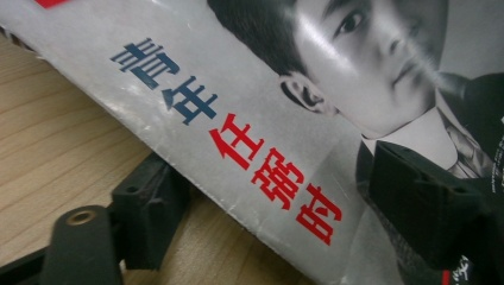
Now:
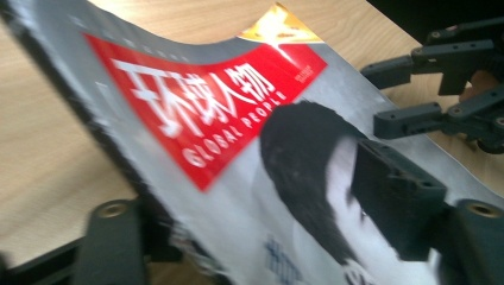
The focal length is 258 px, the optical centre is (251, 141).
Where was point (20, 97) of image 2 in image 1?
out of view
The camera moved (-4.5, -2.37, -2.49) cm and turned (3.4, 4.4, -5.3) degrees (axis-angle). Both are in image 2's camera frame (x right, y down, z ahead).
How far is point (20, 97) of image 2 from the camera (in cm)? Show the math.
In image 1: out of view, so can't triangulate
Estimated depth ~ 11.1 cm
